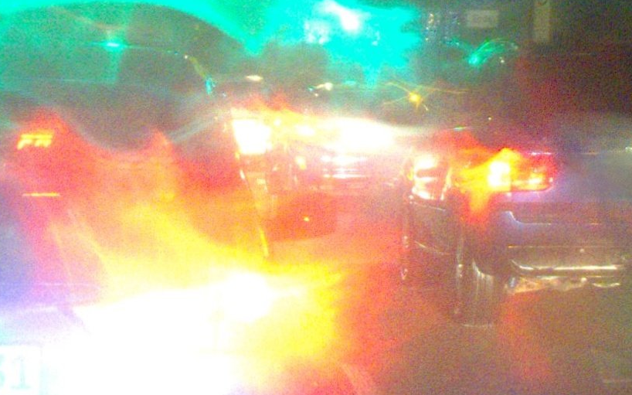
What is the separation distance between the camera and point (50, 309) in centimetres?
531

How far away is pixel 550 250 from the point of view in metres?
15.3

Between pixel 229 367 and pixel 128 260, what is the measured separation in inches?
11.8

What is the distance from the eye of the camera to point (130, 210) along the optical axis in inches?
210

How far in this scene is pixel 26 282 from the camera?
17.3 ft

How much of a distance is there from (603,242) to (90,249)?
10.2m

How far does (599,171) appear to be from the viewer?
15.2 meters

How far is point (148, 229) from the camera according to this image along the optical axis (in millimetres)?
5322

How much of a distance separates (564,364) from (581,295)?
438 mm

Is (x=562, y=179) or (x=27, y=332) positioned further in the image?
(x=562, y=179)

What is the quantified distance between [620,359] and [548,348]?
1.36 feet

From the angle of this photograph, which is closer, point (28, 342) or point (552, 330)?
point (28, 342)

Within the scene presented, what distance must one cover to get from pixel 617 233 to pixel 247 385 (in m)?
10.1

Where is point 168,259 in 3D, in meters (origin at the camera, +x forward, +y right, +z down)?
(5.28, -0.29, 0.12)

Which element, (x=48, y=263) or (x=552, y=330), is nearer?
(x=48, y=263)

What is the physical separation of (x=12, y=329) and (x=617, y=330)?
10200mm

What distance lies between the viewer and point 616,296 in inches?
602

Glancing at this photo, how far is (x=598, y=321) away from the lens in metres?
15.3

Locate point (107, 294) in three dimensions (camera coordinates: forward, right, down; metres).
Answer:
(5.28, -0.42, 0.19)

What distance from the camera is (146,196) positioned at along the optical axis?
5307 mm

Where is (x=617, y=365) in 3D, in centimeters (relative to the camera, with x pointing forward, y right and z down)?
(1511, 170, 94)
